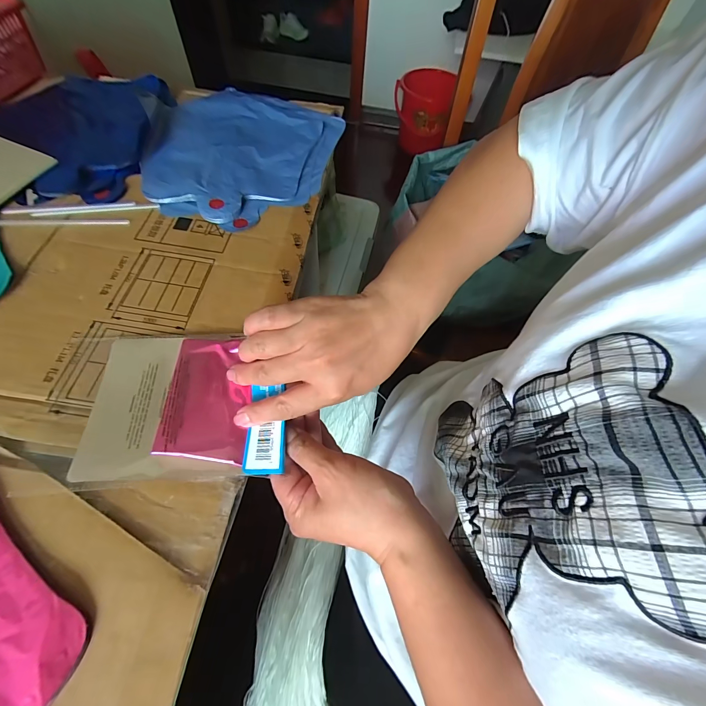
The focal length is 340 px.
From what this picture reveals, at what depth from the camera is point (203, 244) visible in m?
0.347

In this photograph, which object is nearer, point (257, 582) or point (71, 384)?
point (71, 384)

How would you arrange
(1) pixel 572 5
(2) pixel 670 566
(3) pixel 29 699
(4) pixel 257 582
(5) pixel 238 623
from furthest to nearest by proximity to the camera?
1. (4) pixel 257 582
2. (5) pixel 238 623
3. (1) pixel 572 5
4. (3) pixel 29 699
5. (2) pixel 670 566

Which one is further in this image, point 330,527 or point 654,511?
point 330,527

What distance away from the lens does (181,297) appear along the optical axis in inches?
12.36

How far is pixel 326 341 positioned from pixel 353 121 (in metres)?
2.124

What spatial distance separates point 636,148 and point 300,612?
46.3 centimetres

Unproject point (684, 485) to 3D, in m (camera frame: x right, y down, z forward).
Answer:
(0.115, 0.046, 0.117)

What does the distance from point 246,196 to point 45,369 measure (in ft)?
0.823

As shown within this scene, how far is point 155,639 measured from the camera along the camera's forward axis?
19.6cm

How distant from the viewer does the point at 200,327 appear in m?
0.299

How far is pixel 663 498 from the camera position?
12.3 cm

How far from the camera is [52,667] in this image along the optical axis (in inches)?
7.13

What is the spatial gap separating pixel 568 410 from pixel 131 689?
0.892 feet

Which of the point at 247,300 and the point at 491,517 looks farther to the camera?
the point at 247,300

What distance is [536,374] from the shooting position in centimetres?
18.0

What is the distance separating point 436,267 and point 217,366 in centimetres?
18.8

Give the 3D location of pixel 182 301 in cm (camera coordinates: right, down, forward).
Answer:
(-15.7, -4.7, 31.2)

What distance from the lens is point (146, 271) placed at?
32.6 centimetres

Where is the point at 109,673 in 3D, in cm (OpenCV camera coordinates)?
(-13.5, 17.7, 18.7)

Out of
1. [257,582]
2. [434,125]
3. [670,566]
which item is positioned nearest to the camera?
[670,566]

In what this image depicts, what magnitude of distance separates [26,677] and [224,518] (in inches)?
4.55

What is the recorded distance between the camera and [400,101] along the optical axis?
5.170 ft
